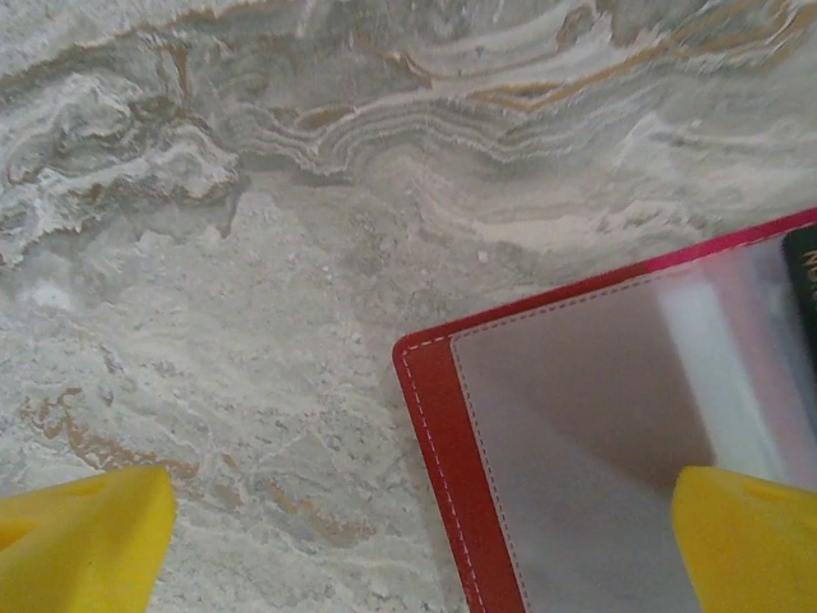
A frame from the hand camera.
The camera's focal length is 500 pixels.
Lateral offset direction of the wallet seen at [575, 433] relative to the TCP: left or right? Right
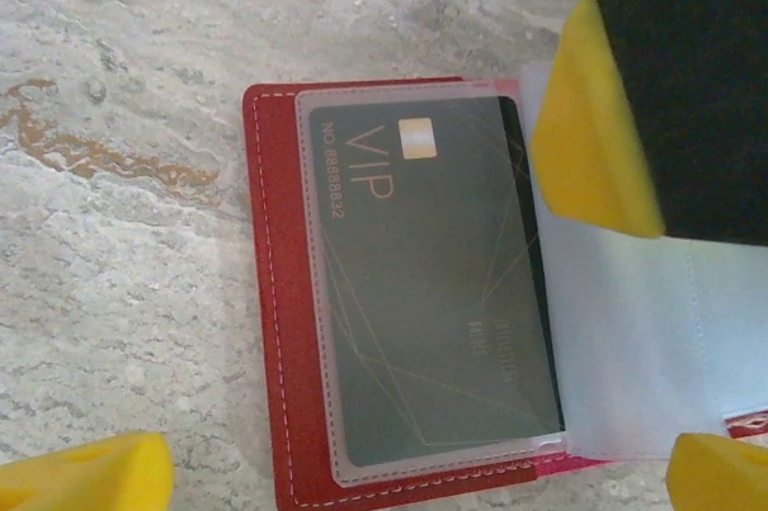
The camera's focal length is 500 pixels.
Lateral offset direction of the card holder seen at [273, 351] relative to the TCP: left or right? Left
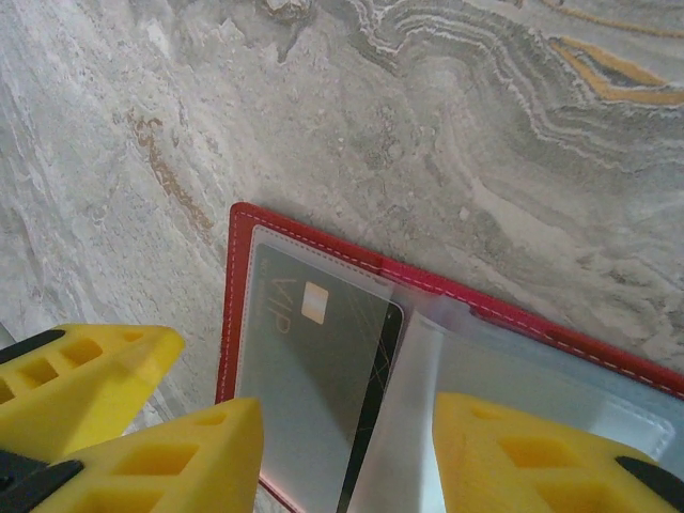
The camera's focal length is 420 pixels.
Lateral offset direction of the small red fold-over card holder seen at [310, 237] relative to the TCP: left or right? Left
